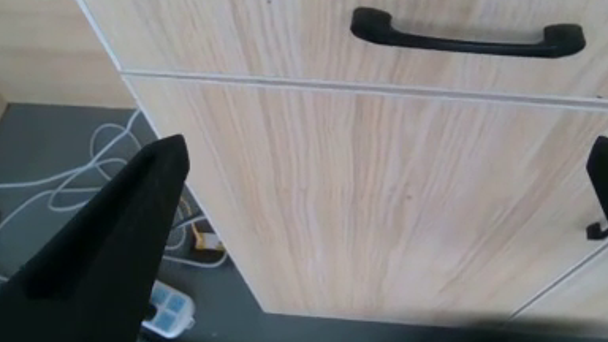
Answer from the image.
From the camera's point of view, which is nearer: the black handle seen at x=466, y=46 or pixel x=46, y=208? The black handle seen at x=466, y=46 sits closer.
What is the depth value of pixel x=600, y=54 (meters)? Estimated at 0.306 m.
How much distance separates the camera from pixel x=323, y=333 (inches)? Maybe 38.9 in.
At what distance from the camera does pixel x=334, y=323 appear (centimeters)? Around 99.5 cm.
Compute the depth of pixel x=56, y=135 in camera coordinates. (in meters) I'd say 1.162 m.
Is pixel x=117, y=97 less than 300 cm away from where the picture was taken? yes
